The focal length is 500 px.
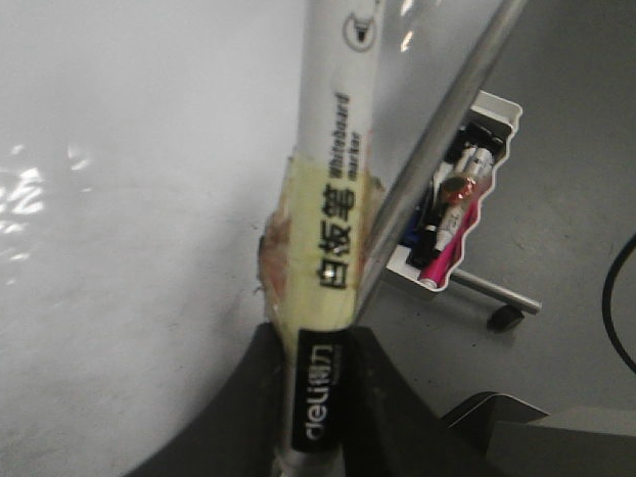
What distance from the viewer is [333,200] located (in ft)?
0.30

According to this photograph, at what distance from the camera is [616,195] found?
1329 mm

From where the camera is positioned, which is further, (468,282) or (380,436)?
(468,282)

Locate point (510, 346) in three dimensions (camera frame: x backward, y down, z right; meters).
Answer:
(-1.122, 0.236, 0.421)

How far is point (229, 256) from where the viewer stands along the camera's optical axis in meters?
0.20

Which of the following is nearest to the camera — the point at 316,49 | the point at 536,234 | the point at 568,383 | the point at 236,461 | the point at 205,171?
the point at 236,461

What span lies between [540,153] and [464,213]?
42.32 inches

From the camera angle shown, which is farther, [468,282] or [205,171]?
[468,282]

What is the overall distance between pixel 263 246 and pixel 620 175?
1503 mm

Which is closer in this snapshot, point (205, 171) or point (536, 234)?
point (205, 171)

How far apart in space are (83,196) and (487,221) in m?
1.21

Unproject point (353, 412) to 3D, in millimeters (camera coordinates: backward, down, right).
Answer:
(-95, 32, 7)

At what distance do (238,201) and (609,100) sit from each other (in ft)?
5.17

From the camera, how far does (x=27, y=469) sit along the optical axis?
15.0cm

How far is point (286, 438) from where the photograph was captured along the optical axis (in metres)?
0.10

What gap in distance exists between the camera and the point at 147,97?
0.18 metres

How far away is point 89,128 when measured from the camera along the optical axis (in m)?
0.16

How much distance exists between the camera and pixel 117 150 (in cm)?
17.0

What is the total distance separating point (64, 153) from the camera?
0.522 ft

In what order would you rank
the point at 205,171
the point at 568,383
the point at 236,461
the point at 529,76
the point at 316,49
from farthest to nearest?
1. the point at 529,76
2. the point at 568,383
3. the point at 205,171
4. the point at 316,49
5. the point at 236,461

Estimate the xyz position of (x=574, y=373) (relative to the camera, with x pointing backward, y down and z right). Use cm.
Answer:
(-110.6, 28.9, 55.0)

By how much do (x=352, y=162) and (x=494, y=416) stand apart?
941 millimetres

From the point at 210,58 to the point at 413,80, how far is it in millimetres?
124
